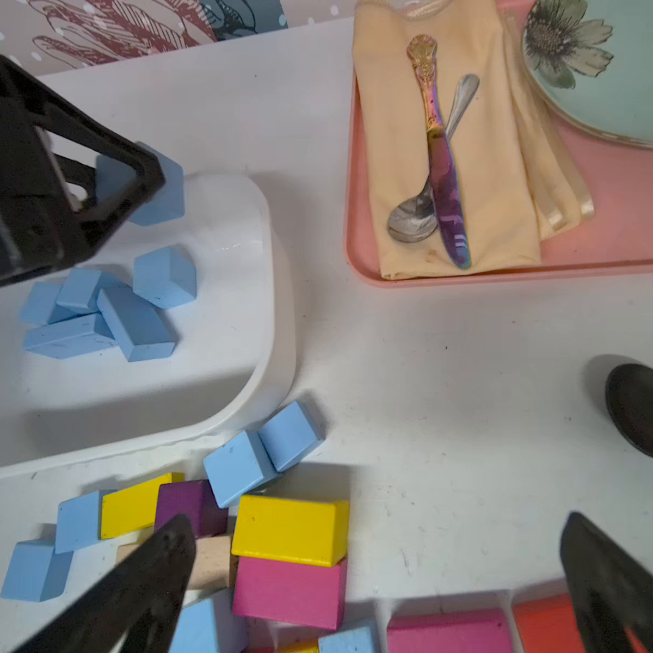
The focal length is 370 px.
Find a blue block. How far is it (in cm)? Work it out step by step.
Location: (37, 572)
Edge pixels: (9, 564), (66, 580)
Span in pixels = √((66 − 9)² + (580 − 564)²) = 59 px
Physical span ≈ 3.6 cm
Depth = focal length × physical span ÷ span in pixels = 370 × 3.6 ÷ 59 = 22.6 cm
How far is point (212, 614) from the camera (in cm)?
19.0
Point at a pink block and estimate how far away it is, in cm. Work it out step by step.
Location: (465, 631)
Edge pixels: (387, 631), (508, 631)
Span in pixels = 508 − 387 = 121 px
Physical span ≈ 5.9 cm
Depth = focal length × physical span ÷ span in pixels = 370 × 5.9 ÷ 121 = 18.0 cm
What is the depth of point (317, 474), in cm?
23.2
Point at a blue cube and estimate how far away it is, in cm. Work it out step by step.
Location: (240, 470)
Edge pixels: (223, 445), (250, 490)
Span in pixels = √((250 − 223)² + (490 − 445)²) = 52 px
Physical span ≈ 3.0 cm
Depth = focal length × physical span ÷ span in pixels = 370 × 3.0 ÷ 52 = 21.3 cm
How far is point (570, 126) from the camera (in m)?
0.277
